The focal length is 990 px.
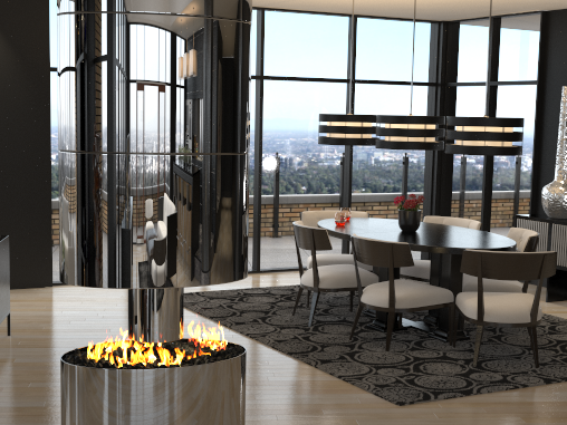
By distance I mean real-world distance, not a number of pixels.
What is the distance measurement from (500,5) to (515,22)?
0.84 meters

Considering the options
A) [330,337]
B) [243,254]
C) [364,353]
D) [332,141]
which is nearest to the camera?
[243,254]

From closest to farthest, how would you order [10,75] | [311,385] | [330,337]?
[311,385], [330,337], [10,75]

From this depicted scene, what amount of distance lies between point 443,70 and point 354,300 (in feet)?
11.5

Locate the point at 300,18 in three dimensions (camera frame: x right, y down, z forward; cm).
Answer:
(18, -202, 1036)

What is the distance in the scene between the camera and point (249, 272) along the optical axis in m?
10.3

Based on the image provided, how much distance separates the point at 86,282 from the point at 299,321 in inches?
147

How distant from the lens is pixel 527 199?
10109mm

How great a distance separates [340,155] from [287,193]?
76cm

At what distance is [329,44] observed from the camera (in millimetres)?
10550

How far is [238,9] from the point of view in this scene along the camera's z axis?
174 inches

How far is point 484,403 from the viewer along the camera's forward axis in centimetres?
579

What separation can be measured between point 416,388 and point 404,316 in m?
2.21

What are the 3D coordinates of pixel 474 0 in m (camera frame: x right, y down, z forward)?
(1.75, -1.94, 9.12)

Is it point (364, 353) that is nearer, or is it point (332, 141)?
point (364, 353)

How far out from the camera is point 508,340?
736 centimetres

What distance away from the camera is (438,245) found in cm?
695

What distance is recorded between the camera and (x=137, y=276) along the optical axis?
431 cm

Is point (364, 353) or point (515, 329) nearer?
point (364, 353)

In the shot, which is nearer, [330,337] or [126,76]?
[126,76]

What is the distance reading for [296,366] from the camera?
21.5 ft

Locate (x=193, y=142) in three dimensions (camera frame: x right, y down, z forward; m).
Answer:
(-0.39, -0.31, 4.33)

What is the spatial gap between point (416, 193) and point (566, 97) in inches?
102
